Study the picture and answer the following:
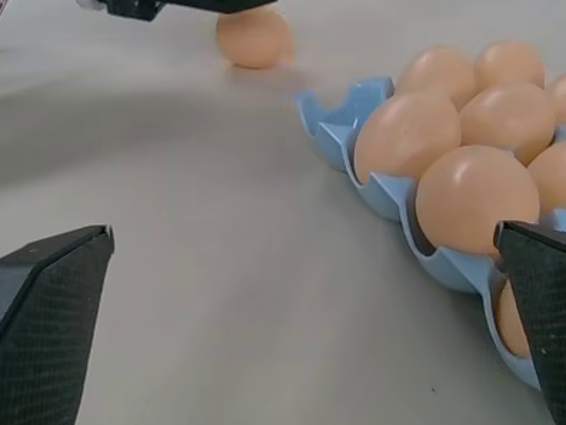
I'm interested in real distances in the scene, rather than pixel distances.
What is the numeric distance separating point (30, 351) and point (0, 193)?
9.40 inches

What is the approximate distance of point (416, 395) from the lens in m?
0.186

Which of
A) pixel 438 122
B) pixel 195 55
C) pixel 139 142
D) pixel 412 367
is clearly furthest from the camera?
pixel 195 55

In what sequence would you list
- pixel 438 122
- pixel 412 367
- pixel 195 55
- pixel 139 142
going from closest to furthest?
1. pixel 412 367
2. pixel 438 122
3. pixel 139 142
4. pixel 195 55

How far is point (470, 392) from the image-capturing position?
7.38 inches

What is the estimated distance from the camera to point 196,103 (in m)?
0.359

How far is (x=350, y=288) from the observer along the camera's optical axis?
227 mm

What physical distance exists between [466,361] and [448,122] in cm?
10.3

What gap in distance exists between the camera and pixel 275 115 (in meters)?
0.348

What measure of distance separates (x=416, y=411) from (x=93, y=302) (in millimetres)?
124

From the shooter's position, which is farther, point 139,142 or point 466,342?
point 139,142

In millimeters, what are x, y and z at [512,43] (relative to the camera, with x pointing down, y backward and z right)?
(-97, -321, 132)

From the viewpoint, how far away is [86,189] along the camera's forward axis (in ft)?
0.924

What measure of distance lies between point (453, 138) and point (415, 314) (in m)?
0.081

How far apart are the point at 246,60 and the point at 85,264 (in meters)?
0.323

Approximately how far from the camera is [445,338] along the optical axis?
20.7 centimetres

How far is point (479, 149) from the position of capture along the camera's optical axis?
21.4 centimetres

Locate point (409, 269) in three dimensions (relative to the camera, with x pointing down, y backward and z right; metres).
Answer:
(0.024, -0.237, 0.053)

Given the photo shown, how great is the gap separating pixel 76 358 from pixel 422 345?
146 millimetres

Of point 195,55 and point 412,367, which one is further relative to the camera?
point 195,55

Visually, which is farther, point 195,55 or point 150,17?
point 195,55

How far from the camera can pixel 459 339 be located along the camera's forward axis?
206mm

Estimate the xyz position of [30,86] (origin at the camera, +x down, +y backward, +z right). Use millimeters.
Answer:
(-85, -378, -171)
